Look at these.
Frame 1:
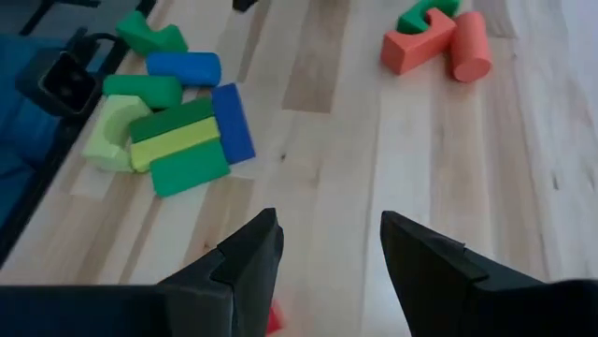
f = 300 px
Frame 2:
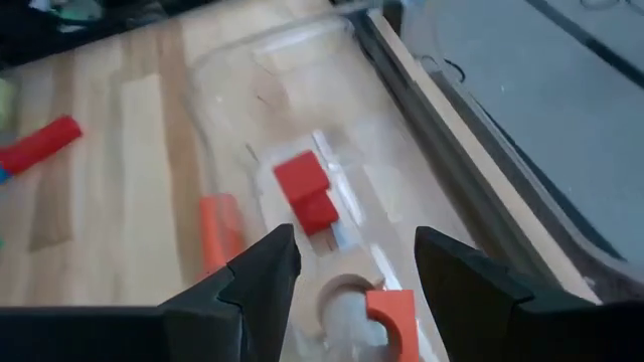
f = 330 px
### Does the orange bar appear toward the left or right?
left

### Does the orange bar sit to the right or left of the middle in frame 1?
right

